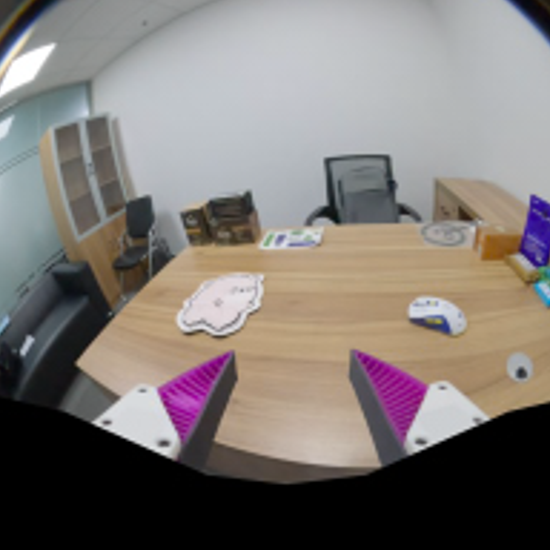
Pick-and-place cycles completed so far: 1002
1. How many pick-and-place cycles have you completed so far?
1002 cycles
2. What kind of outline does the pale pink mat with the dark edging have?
Irregular and wavy, like a cartoon figure
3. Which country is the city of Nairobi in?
Kenya
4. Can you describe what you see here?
An office with a big wooden desk with various items on it, a black mesh-backed chair behind it, and a glass-doored cabinet and dark sofa off to the left.
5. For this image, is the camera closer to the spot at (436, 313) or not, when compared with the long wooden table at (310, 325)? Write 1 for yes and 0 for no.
1
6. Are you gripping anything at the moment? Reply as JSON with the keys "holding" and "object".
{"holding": false, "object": null}
